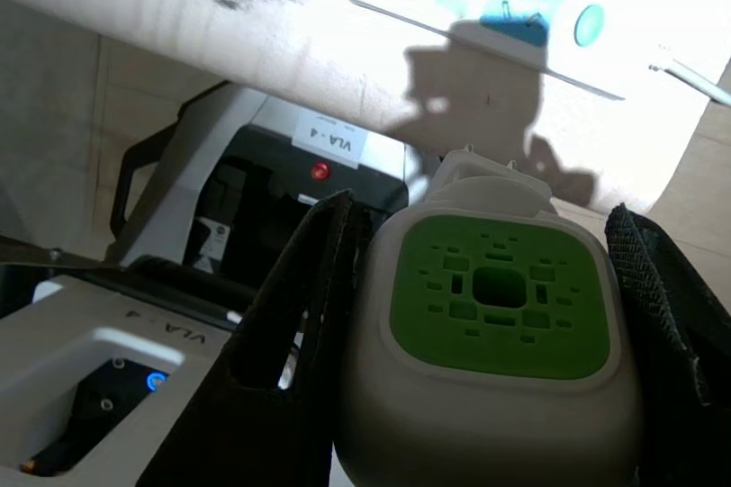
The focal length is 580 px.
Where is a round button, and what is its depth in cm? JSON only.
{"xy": [591, 23], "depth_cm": 30.5}
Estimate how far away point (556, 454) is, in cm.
7.5
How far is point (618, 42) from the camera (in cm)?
30.8
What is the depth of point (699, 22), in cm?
30.3
